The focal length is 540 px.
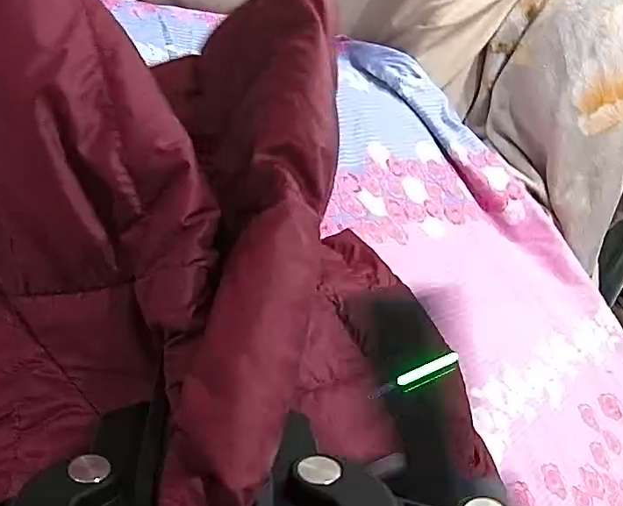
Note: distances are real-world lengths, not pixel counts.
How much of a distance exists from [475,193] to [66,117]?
0.682 meters

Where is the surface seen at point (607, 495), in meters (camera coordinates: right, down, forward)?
(0.304, 0.235, 0.436)

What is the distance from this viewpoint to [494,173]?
734 mm

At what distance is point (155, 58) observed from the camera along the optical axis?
1.762 feet

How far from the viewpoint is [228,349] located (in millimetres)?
91

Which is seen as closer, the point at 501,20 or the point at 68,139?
the point at 68,139

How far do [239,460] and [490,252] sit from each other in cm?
63.0

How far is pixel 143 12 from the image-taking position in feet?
1.918

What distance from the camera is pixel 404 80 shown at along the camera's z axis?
0.747 m

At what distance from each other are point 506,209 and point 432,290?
25.4cm

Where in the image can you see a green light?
(418,375)

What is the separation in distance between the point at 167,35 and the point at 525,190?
0.529m

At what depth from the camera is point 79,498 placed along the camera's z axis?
0.067 metres

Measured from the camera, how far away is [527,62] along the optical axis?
0.775 metres

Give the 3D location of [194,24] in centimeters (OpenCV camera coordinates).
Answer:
(-14.1, -29.3, 63.3)

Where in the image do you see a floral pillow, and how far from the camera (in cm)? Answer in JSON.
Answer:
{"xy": [593, 95], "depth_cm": 70.8}

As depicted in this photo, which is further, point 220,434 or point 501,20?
point 501,20

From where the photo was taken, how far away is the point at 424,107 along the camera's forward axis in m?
0.740

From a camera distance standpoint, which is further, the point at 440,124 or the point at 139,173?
the point at 440,124

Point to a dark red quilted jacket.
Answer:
[40,200]
